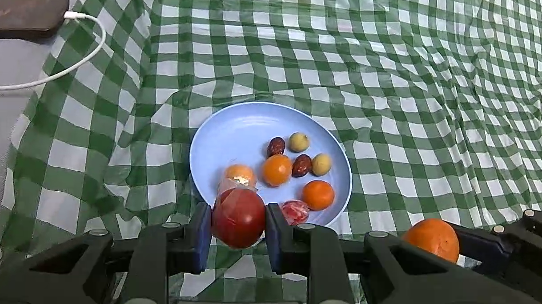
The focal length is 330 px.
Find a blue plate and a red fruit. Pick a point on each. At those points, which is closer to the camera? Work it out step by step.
Blue plate: at (235, 133), depth ≈ 43.1 cm
Red fruit: at (238, 214), depth ≈ 13.2 cm
Depths: 13.2 < 43.1
Answer: red fruit
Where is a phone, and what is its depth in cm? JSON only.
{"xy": [30, 17], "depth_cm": 27.8}
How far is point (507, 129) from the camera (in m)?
0.55
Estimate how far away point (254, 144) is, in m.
0.43
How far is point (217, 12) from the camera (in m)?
0.64
